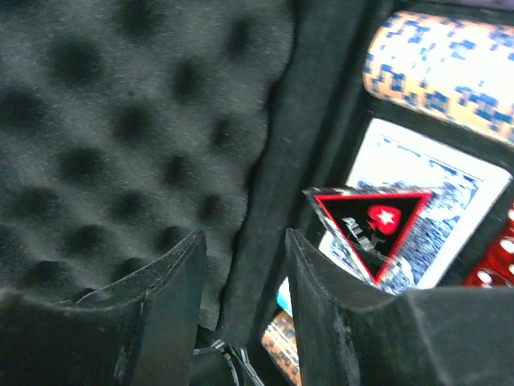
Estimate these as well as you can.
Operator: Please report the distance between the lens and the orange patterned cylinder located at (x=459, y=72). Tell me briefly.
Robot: The orange patterned cylinder located at (x=459, y=72) appears at a camera distance of 4.6 in.
